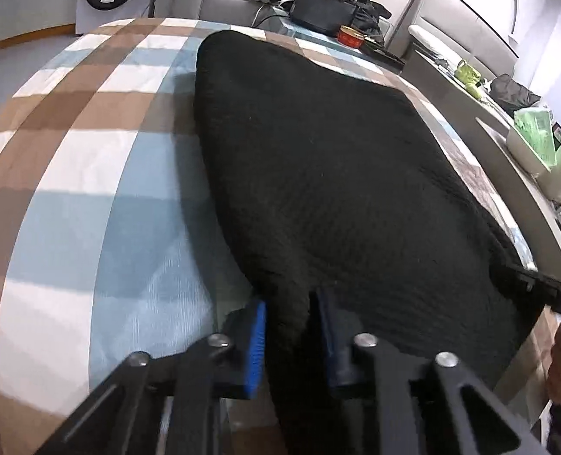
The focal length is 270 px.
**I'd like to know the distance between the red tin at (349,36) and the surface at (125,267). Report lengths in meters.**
1.39

